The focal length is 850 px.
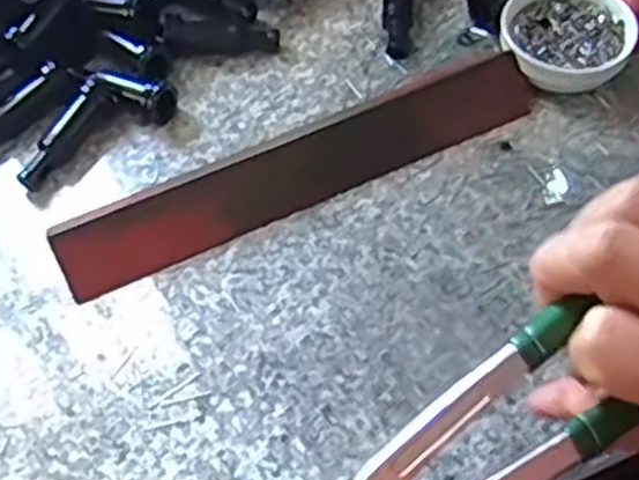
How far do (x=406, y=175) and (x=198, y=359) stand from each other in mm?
147

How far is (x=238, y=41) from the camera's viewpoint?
501mm

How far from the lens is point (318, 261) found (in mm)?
426

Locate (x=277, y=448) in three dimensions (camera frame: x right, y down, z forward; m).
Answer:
(-0.018, 0.091, 0.373)

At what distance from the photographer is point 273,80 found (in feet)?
1.628

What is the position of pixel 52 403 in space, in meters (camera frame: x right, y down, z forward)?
(-0.121, 0.074, 0.390)

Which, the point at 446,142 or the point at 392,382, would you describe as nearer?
the point at 392,382

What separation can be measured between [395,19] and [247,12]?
90mm

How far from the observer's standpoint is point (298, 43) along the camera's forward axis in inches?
20.25

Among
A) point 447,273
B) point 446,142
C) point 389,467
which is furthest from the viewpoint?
point 446,142

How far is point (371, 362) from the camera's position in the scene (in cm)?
39.4

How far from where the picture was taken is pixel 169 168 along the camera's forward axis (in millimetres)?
464

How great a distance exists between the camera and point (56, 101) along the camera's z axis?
0.493 m

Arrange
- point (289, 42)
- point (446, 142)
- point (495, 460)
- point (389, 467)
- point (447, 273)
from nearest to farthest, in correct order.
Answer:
point (389, 467) < point (495, 460) < point (447, 273) < point (446, 142) < point (289, 42)

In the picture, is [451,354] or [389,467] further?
[451,354]

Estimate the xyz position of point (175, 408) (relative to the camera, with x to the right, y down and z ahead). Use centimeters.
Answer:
(-6.5, 7.6, 38.6)

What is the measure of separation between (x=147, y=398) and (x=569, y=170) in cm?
24.5

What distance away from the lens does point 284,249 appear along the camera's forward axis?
16.97 inches

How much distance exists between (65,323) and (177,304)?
54mm

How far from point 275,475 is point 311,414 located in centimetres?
3.1

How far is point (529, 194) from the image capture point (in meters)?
0.443

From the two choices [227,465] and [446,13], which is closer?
[227,465]

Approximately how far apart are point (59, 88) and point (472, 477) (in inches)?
12.36
